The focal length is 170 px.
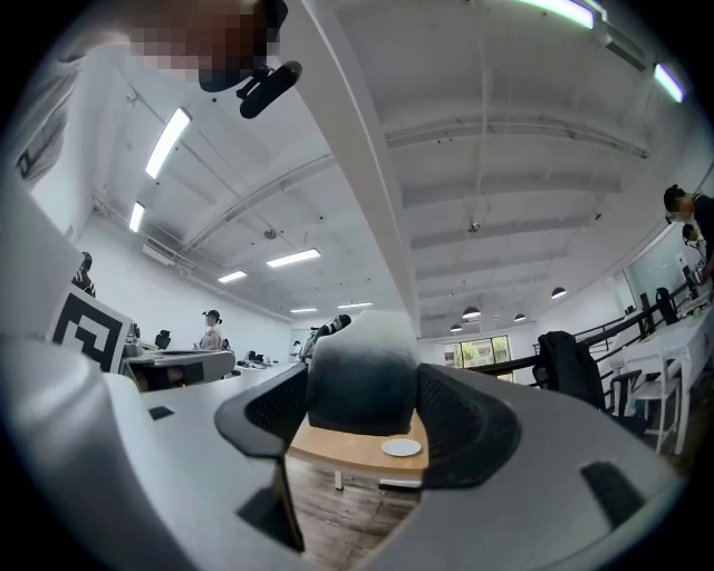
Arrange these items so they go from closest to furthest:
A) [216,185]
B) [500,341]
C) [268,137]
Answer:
[268,137], [216,185], [500,341]

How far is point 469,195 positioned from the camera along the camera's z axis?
8.613 feet

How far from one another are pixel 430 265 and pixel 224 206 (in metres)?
5.563

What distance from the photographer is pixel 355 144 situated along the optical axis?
0.801 meters

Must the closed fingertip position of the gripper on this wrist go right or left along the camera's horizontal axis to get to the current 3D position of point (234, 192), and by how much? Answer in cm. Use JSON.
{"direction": "left", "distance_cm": 216.4}

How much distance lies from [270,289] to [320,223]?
4666 millimetres

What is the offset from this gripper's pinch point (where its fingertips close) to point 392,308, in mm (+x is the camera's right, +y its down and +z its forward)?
(1402, 1018, 7078)

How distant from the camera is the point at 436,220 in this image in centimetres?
347.0

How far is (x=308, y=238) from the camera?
4048 mm

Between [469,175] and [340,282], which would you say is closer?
[469,175]

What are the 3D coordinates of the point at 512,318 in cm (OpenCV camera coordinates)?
(739.4, 168.4, 644.3)

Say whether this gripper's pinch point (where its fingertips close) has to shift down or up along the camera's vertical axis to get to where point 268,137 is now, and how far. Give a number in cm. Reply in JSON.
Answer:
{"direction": "up", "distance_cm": 204.5}

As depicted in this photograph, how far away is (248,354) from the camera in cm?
577.3

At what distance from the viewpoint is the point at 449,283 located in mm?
5899

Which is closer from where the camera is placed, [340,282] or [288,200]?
[288,200]

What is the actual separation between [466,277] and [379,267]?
10.393 feet

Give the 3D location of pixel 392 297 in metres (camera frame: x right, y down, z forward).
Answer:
(1.378, 0.579, 7.123)

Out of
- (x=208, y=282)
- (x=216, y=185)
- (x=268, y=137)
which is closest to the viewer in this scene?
(x=268, y=137)

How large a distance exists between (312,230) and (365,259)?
1.764 metres

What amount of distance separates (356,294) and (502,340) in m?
7.466

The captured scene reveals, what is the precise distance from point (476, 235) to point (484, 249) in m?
0.763

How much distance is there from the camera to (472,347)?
6.880 meters

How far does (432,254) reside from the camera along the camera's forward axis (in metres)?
4.559

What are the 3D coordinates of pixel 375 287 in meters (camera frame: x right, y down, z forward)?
(0.603, 0.135, 6.530)

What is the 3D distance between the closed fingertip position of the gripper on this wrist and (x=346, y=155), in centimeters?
110.9

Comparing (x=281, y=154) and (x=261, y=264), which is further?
(x=261, y=264)

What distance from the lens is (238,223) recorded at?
3402mm
